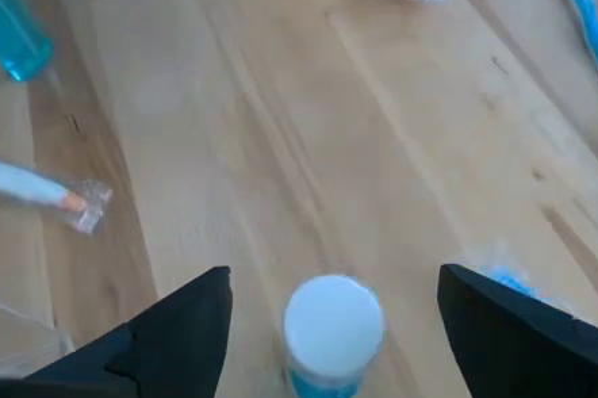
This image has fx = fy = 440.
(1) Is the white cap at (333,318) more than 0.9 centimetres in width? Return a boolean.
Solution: True
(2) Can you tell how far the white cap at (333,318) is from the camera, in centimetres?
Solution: 9.5
